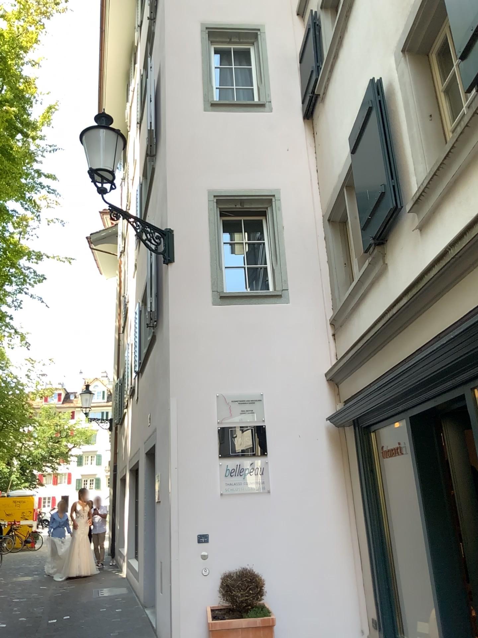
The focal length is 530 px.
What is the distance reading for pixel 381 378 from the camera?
150 inches

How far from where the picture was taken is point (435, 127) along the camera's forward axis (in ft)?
11.5

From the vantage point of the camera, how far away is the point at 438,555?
378cm

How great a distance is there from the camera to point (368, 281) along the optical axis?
455 cm

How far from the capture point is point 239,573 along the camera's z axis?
4609mm

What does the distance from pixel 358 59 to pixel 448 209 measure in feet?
7.74

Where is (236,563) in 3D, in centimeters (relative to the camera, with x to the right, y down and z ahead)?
(-3, 228, 493)

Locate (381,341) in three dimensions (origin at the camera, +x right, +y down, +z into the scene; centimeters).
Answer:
(111, 19, 418)

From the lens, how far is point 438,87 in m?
3.48

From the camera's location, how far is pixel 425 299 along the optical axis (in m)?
3.44

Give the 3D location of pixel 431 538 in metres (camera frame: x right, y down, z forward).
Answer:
(1.38, 1.60, 3.86)

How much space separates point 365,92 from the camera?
420 cm

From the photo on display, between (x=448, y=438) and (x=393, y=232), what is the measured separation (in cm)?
160

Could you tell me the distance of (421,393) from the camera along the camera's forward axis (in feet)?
11.7
